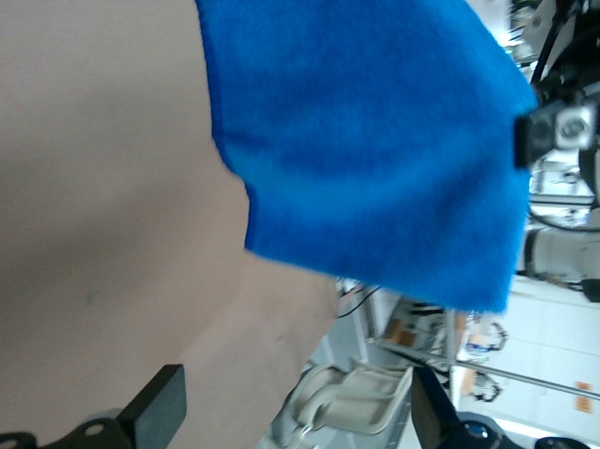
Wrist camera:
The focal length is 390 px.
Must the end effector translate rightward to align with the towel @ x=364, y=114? yes
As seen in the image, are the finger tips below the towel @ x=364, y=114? yes
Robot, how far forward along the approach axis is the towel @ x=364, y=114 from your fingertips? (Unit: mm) 6 mm
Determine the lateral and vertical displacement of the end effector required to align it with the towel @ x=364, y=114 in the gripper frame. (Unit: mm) 28 mm right, 116 mm up
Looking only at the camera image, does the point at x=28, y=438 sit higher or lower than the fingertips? lower
